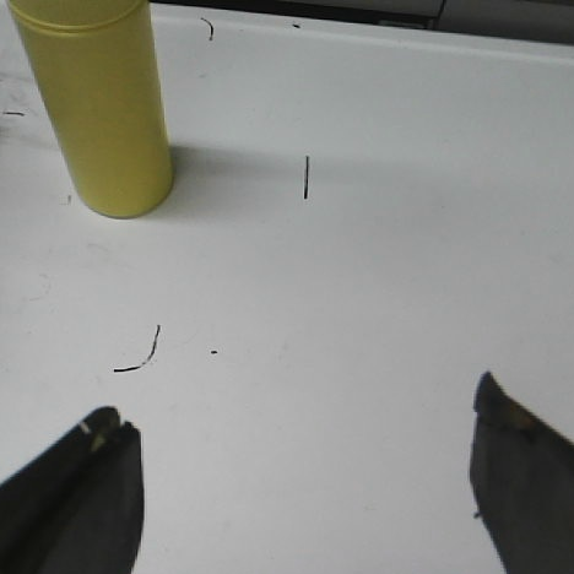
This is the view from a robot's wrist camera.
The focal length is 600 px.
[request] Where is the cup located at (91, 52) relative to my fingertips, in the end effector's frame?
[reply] left 9.5 cm, then up 7.1 cm, then forward 19.7 cm
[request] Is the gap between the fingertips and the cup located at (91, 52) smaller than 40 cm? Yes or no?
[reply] yes
